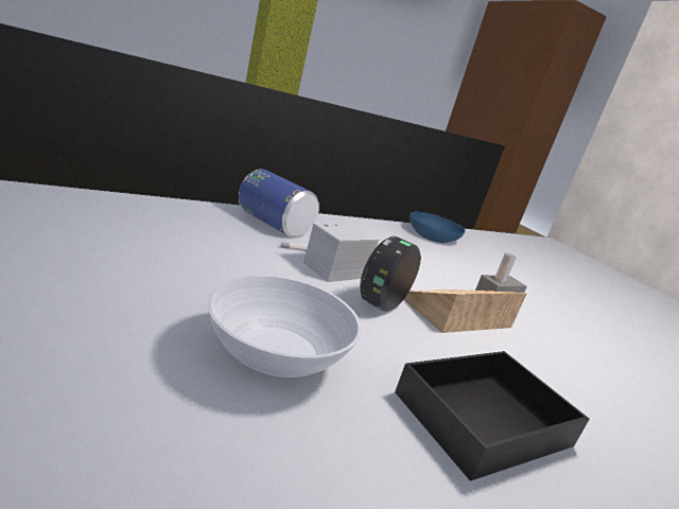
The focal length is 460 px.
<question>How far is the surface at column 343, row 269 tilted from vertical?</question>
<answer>approximately 0°</answer>
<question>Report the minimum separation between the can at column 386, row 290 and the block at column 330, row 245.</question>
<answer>approximately 0.04 meters</answer>
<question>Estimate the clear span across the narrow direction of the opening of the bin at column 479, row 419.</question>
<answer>approximately 0.09 meters</answer>
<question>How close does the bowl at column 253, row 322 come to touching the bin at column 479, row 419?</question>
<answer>approximately 0.05 meters</answer>
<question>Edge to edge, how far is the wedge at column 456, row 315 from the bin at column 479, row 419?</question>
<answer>approximately 0.08 meters</answer>
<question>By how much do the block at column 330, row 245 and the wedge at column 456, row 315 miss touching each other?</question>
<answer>approximately 0.04 meters</answer>
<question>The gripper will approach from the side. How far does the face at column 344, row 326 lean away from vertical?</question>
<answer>approximately 26°</answer>
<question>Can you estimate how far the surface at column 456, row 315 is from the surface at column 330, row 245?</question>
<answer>approximately 0.17 meters</answer>
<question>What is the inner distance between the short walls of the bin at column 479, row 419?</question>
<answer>approximately 0.12 meters</answer>
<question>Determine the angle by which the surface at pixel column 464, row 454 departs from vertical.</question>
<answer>approximately 0°</answer>
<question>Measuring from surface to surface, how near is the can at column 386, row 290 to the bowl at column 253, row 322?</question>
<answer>approximately 0.07 meters</answer>
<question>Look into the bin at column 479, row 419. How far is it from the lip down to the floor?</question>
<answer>approximately 0.03 meters</answer>
